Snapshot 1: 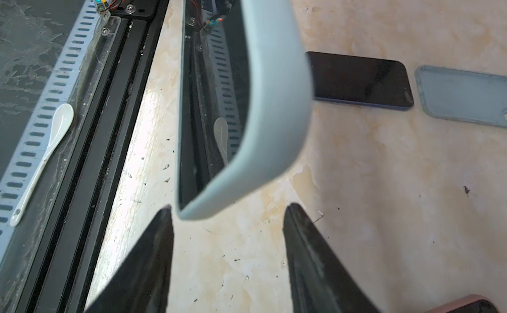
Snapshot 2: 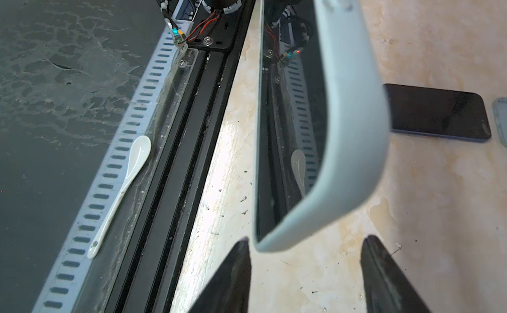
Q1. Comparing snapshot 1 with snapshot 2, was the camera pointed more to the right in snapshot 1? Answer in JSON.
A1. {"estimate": "yes"}

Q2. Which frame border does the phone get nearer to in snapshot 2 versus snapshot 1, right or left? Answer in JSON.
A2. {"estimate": "right"}

